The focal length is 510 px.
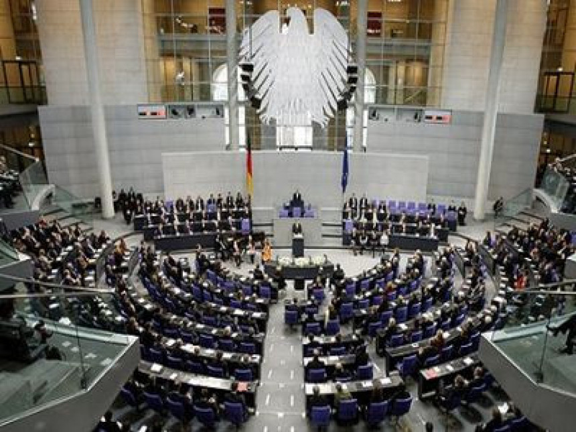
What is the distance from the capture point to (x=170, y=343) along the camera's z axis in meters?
14.6

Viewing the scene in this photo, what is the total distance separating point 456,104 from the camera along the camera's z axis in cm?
3039

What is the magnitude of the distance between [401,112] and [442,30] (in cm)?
533

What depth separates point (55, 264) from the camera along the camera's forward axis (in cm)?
1933

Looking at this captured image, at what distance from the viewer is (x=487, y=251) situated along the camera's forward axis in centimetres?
2222

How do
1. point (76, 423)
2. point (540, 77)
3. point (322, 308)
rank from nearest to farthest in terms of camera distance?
point (76, 423)
point (322, 308)
point (540, 77)

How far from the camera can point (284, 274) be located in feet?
69.5

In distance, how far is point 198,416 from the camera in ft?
40.2

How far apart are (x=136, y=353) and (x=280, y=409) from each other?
4732 millimetres

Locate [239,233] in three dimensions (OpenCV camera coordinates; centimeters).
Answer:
(-239, 86, 2503)

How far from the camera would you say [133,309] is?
16.4 m

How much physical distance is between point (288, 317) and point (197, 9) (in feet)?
70.5

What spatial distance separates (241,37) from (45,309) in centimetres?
2408

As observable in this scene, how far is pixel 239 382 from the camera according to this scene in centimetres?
1306

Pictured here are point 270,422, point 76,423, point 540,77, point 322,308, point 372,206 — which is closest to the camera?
point 76,423

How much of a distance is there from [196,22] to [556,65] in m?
22.1

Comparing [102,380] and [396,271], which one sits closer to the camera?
[102,380]

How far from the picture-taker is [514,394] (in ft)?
29.2

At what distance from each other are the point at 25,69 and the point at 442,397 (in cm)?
3068

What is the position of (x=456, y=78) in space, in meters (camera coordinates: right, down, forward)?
(9.94, -8.14, 30.05)

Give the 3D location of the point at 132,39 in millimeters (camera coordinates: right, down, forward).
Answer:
(-9094, -10371, 29859)

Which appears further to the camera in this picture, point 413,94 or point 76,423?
point 413,94

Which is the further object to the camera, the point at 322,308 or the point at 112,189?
the point at 112,189
